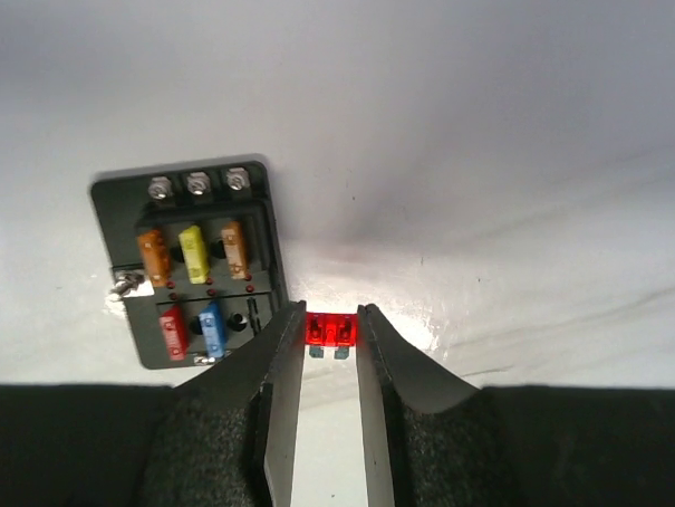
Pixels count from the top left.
(1) What distance is point (198, 392) from the camera at?
Solution: Maybe 7.2 centimeters.
(2) Compute the depth of point (643, 45) in camera coordinates.
Solution: About 14.7 centimeters.
(3) How far does the camera sit from point (180, 319)?
Solution: It's 15.9 centimeters away.
(4) What's the depth of point (633, 181) in this frame?
Solution: That's 16.3 centimeters.
(5) If I'm looking through this camera, how far away is point (548, 142)?
Solution: I'd say 15.9 centimeters.
